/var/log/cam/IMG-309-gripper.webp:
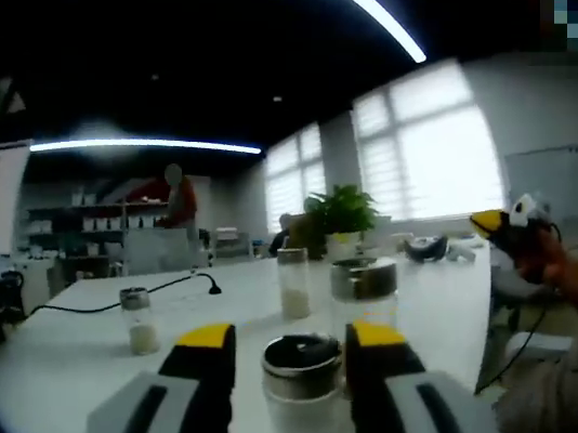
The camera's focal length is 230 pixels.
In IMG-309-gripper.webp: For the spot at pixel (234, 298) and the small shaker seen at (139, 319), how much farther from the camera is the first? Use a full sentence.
Along the optical axis, the spot at pixel (234, 298) is offset behind the small shaker seen at (139, 319) by 0.305 meters.
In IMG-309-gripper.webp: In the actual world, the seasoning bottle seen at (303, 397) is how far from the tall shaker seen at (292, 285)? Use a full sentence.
As the crow flies, the seasoning bottle seen at (303, 397) to the tall shaker seen at (292, 285) is 0.295 meters.
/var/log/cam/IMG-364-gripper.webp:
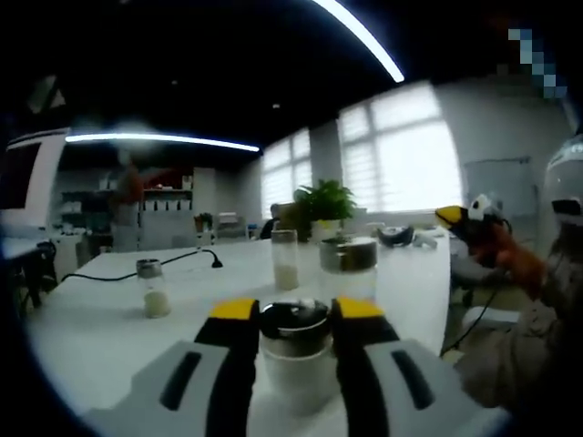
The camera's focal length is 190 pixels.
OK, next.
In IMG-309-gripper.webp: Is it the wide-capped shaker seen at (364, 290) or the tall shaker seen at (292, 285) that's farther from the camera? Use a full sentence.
Seen from the camera, of the wide-capped shaker seen at (364, 290) and the tall shaker seen at (292, 285) the further one is the tall shaker.
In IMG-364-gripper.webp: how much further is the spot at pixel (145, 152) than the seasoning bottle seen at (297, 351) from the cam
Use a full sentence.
Along the optical axis, the spot at pixel (145, 152) lies beyond the seasoning bottle seen at (297, 351) by 3.548 meters.
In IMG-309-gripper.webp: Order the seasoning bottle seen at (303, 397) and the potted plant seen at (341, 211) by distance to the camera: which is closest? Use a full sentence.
When the seasoning bottle seen at (303, 397) and the potted plant seen at (341, 211) are compared by distance to the camera, the closer is the seasoning bottle.
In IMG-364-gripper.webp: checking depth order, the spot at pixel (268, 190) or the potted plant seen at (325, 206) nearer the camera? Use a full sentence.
Of the potted plant seen at (325, 206) and the spot at pixel (268, 190), the one nearer the lens is the potted plant seen at (325, 206).
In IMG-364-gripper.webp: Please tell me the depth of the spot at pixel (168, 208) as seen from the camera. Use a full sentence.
The spot at pixel (168, 208) is at a depth of 4.106 meters.
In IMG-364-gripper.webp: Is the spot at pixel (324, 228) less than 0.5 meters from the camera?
no
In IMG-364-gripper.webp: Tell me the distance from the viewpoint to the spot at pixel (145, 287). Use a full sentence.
The estimated depth of the spot at pixel (145, 287) from the camera is 0.205 meters.
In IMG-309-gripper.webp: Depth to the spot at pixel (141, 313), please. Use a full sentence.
The spot at pixel (141, 313) sits 0.231 meters from the camera.
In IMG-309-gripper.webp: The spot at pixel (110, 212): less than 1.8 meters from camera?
no
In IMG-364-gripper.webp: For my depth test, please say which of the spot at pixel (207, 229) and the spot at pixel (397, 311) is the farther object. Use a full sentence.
Of the two, the spot at pixel (207, 229) and the spot at pixel (397, 311), the farther is the spot at pixel (207, 229).
